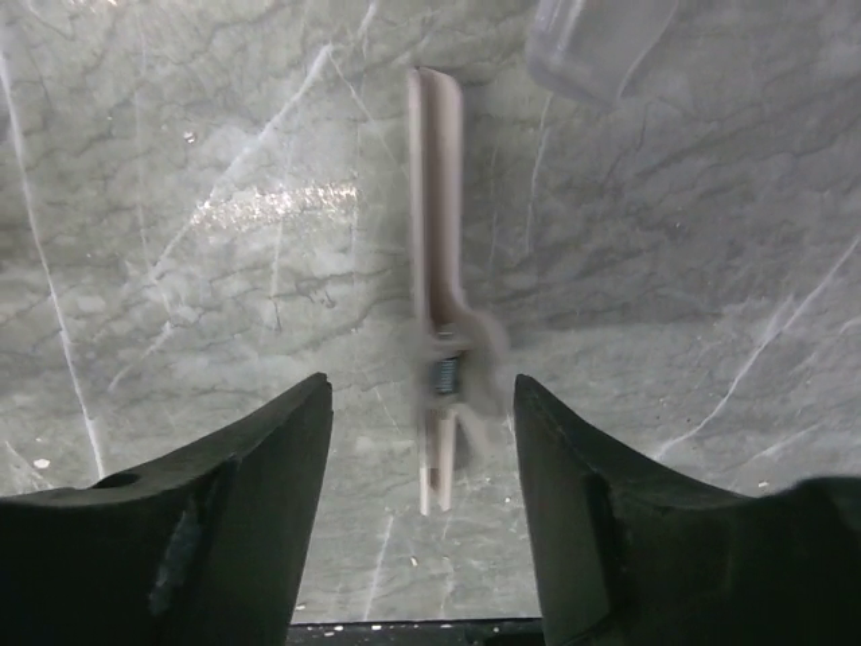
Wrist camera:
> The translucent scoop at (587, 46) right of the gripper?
yes
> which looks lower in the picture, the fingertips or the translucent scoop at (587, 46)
The fingertips.
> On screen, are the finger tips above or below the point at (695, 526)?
Above.
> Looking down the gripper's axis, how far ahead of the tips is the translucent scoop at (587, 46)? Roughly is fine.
2 in forward.
